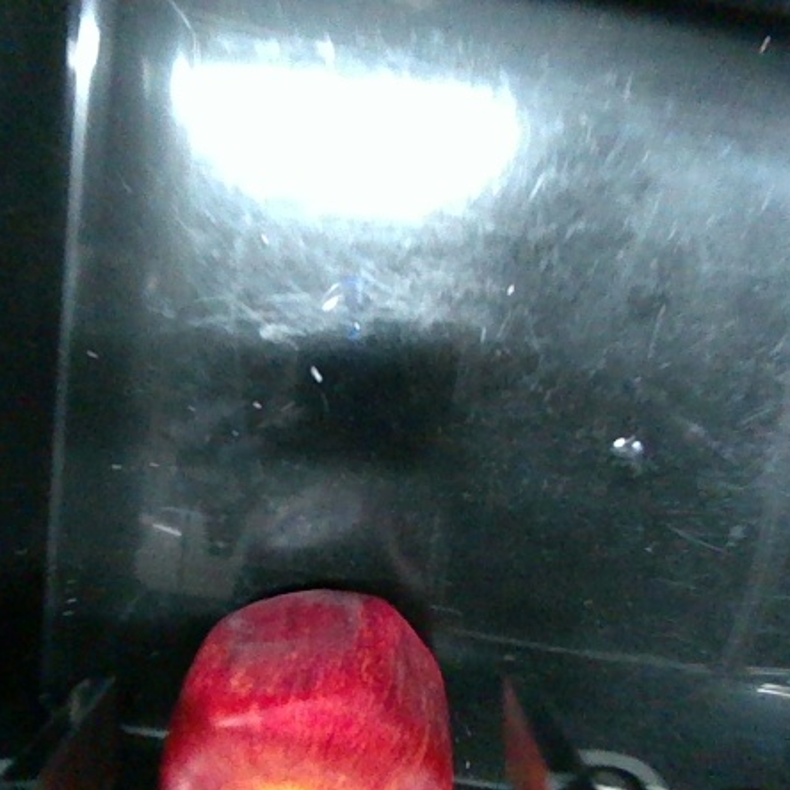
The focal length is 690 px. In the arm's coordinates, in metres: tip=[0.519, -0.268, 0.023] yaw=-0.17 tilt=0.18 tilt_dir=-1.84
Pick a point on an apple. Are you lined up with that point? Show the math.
Apple: pixel (306, 730)
Going straight down, the gripper lands at: (314, 695)
Gap right in the picture ≈ 0.001 m
Gap up in the picture ≈ 0.010 m, ignoring height (the point only appears below the landing spot because of the viewpoint)
Picture right, in the arm's axes = (cos(yaw), sin(yaw)) = (cos(-0.17), sin(-0.17)) = (0.986, -0.169)
Picture up, in the arm's axes = (-sin(yaw), cos(yaw)) = (0.169, 0.986)
Move = gap right × picture right + gap up × picture up = 0.001 × (0.986, -0.169) + 0.010 × (0.169, 0.986) = (0.003, 0.010) m
New position = tip + move = (0.519, -0.268) + (0.003, 0.010) = (0.522, -0.258) m
Distance to move = √(0.003² + 0.010²) = 0.010 m
Lined up (within 0.02 m)? 0.010 < 0.02, so yes
